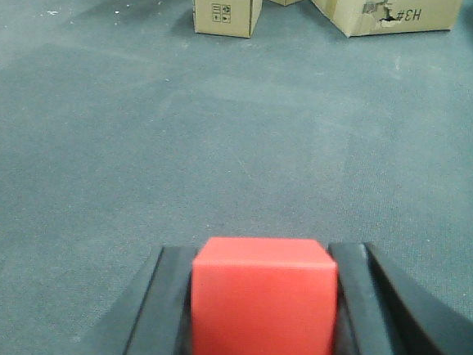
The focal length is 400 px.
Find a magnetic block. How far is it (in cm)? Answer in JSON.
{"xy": [263, 298], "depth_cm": 9.7}
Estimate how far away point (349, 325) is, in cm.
8.8
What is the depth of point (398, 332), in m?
0.086
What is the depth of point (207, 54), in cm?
73.6
